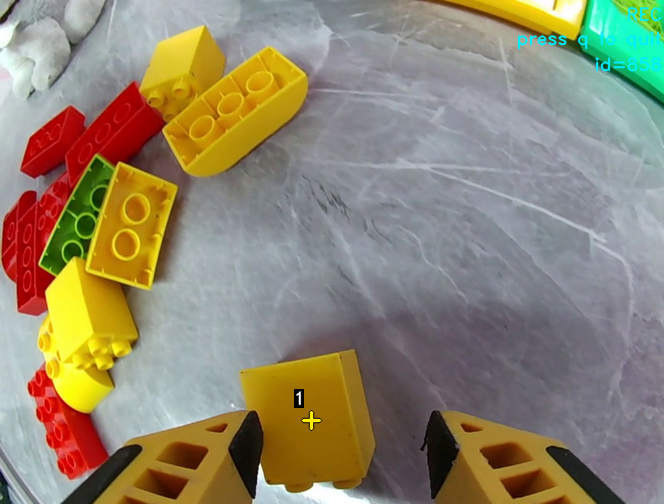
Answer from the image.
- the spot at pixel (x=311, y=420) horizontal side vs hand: left
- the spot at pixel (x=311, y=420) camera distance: 9 centimeters
